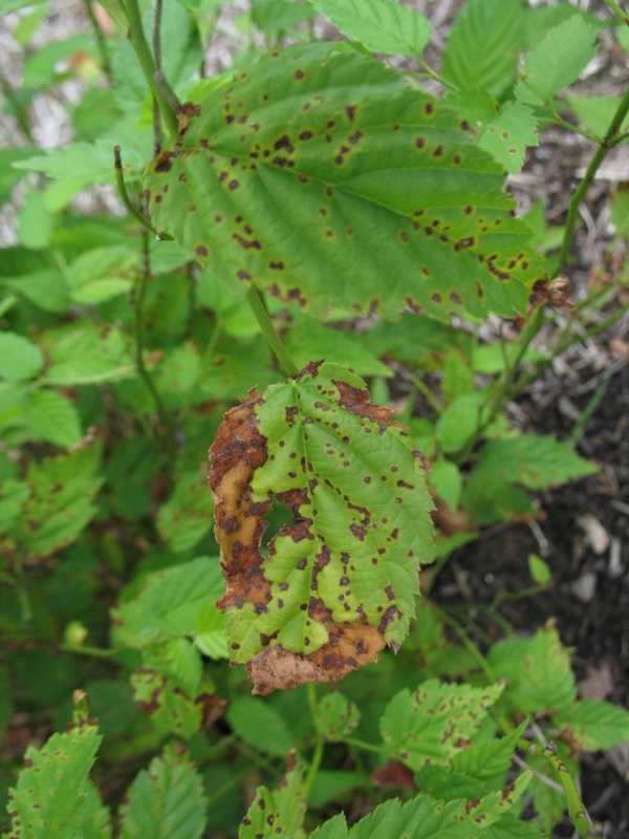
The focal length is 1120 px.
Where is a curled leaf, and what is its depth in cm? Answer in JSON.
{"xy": [326, 535], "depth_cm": 20.1}
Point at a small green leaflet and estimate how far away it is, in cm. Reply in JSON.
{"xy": [343, 192], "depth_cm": 19.3}
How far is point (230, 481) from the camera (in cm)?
20.0
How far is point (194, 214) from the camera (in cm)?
19.0
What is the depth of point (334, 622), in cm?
19.9
